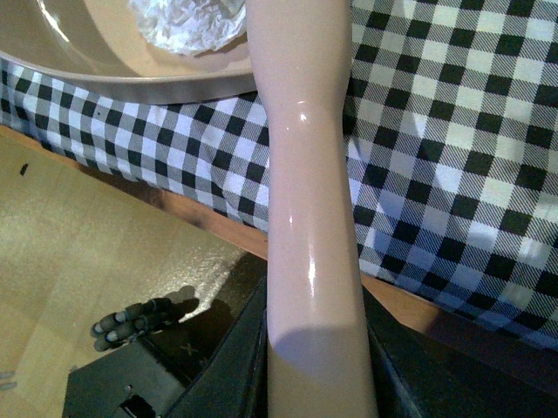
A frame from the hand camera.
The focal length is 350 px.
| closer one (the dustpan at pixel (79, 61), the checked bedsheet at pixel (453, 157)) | the checked bedsheet |
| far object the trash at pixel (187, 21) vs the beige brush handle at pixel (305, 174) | the trash |
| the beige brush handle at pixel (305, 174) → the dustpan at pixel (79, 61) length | 20.0 cm |
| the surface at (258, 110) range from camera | 19.4 cm |
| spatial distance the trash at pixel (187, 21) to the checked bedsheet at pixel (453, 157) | 16.8 cm |
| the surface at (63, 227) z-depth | 80.5 cm |
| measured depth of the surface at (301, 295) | 7.7 cm |
